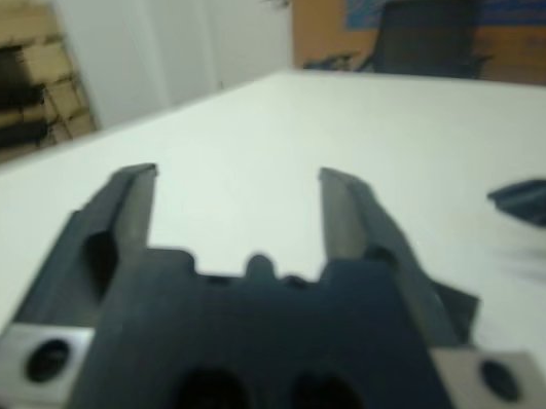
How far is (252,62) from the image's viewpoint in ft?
7.392

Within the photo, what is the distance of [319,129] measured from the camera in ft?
1.566

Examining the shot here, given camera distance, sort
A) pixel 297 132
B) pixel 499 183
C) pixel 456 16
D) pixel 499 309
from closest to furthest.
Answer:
pixel 499 309, pixel 499 183, pixel 297 132, pixel 456 16

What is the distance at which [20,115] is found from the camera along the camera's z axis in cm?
165.3

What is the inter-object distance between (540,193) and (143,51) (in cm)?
242.4

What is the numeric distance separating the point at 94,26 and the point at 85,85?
382 mm

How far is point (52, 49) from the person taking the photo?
5.822 feet

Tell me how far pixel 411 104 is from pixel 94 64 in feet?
6.975

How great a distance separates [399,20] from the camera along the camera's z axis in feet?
4.273

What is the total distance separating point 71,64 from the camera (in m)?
1.881

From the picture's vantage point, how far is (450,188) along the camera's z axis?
0.319 meters

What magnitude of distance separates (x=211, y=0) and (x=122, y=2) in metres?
0.656

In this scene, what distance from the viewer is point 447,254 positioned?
0.240 meters

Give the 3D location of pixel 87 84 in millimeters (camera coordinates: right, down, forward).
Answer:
(-1263, -822, 1924)

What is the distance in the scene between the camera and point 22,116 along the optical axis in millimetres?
1658

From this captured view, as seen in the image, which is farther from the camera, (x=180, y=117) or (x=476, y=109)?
(x=180, y=117)

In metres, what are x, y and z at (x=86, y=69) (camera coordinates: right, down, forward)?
(-1.246, -0.911, 1.884)

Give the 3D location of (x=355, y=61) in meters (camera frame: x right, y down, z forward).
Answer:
(0.419, -0.739, 1.607)

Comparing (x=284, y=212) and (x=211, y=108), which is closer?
(x=284, y=212)

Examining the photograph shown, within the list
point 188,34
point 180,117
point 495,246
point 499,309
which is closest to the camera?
point 499,309

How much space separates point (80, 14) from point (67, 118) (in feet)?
2.190

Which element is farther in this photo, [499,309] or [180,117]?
[180,117]

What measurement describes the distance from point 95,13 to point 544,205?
7.889 feet
